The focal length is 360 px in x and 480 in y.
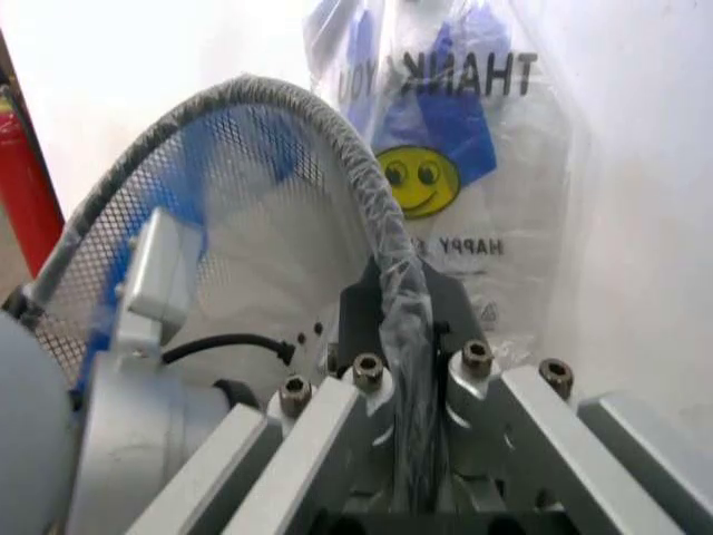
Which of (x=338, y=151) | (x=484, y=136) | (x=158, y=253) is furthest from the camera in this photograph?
(x=484, y=136)

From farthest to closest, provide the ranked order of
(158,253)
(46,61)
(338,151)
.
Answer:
(46,61)
(158,253)
(338,151)

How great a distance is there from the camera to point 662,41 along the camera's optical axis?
335 mm

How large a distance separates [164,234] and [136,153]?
0.035m

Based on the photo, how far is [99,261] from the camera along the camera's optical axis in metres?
0.185

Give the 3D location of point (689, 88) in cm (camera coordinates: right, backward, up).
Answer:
(31.7, -33.9, 12.9)

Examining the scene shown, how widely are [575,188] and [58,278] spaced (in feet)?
1.490

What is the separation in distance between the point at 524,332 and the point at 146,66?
2.037 ft

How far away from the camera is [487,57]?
360mm

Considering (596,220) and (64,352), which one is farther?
(596,220)

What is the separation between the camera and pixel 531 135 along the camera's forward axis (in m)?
0.375

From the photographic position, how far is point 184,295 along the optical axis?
0.165 metres

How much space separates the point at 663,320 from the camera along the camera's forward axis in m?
0.411

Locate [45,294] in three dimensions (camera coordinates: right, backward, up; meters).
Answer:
(-0.155, -0.179, -0.009)

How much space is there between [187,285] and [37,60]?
0.741 meters

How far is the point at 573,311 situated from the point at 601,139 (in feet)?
0.512

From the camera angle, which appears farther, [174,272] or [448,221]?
[448,221]

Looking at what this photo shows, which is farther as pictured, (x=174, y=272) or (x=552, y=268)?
(x=552, y=268)

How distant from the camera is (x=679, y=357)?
0.417 m

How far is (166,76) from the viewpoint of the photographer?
21.77 inches

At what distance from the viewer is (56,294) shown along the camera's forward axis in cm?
18.2

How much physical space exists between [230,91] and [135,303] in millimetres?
78

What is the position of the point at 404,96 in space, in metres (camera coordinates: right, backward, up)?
(0.053, -0.375, 0.136)
